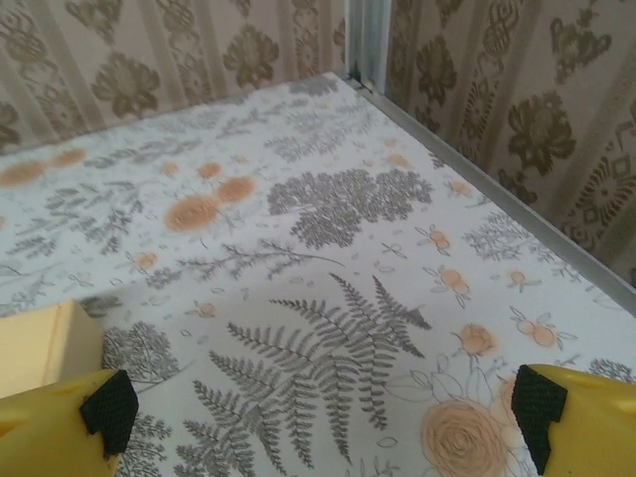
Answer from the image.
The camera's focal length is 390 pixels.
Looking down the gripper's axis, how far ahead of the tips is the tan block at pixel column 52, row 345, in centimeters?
Projected onto the approach axis, the distance from the fingertips to the tan block at pixel column 52, row 345 comes to 7.4 cm.

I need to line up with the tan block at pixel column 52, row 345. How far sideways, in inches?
Taken left-right from the claw, the tan block at pixel column 52, row 345 is located 5.0 in left.

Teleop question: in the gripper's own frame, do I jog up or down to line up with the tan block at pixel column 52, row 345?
In the gripper frame, the vertical direction toward the tan block at pixel column 52, row 345 is down.

